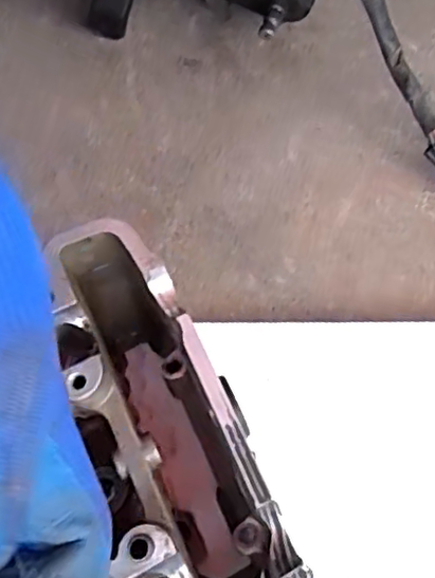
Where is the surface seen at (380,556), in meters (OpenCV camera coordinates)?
(0.080, 0.130, 0.324)

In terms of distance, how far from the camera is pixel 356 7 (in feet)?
1.439

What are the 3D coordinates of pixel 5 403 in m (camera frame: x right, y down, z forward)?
(-0.037, 0.019, 0.121)

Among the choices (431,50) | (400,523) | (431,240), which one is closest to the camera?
(400,523)

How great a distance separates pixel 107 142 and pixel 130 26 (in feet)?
0.305

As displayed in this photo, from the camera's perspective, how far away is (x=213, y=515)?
1.077ft

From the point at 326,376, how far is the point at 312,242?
8.4 cm

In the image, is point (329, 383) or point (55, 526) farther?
point (329, 383)

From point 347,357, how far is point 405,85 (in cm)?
16.7

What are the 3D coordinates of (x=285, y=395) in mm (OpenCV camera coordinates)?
(36, 56, 347)

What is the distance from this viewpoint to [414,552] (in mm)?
323

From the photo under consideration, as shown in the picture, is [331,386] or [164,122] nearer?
[331,386]

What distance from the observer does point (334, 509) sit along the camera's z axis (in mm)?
333

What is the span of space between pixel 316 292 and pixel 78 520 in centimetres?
23.6

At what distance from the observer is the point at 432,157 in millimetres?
377

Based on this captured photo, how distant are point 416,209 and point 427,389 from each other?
11.2 cm

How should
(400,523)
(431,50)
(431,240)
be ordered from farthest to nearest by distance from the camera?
(431,50) → (431,240) → (400,523)

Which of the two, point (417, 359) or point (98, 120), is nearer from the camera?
point (417, 359)

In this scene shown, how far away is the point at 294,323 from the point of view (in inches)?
14.06

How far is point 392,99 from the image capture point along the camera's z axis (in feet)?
1.335

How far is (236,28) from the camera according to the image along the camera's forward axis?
17.21 inches

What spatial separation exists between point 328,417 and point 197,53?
256 mm

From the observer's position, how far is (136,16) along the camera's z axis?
1.448ft
